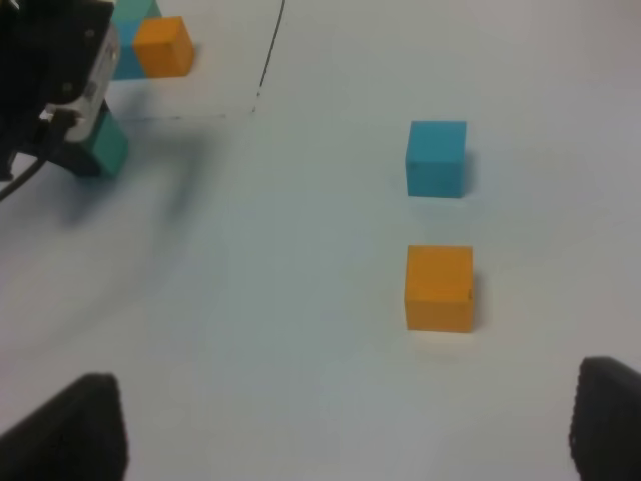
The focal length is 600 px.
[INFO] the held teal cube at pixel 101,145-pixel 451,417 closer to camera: Pixel 451,417.
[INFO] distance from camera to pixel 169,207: 18.3 inches.
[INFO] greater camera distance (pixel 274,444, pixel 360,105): Pixel 360,105.
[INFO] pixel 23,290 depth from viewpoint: 17.4 inches.
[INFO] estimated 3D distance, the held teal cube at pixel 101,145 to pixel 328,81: 7.7 inches.
